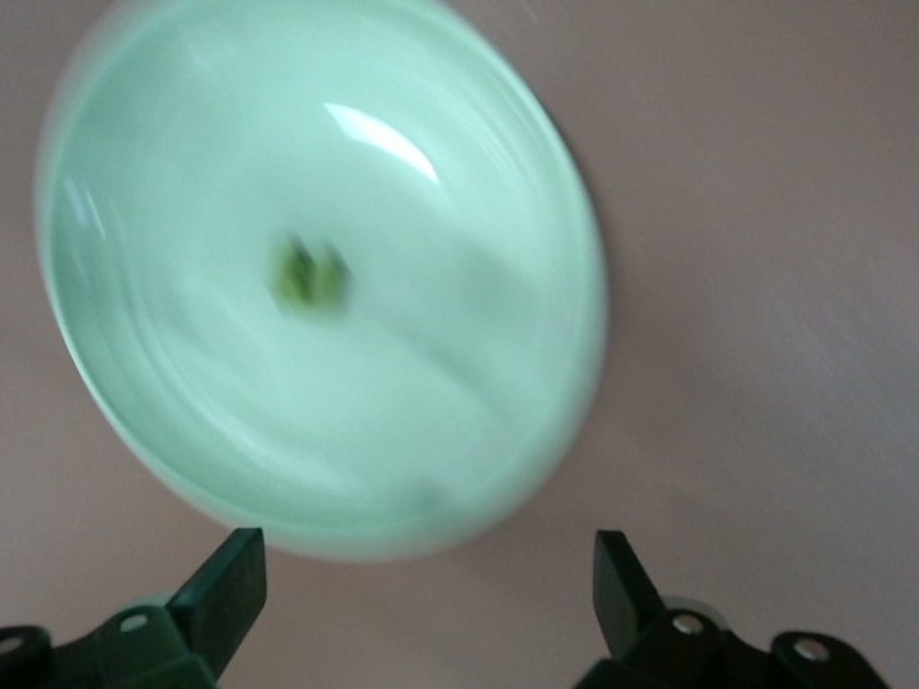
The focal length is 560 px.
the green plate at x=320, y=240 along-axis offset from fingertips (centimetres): 4.4
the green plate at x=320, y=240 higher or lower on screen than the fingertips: higher
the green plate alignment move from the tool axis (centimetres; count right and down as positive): (-4.1, -9.8)
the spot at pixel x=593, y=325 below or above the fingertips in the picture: above
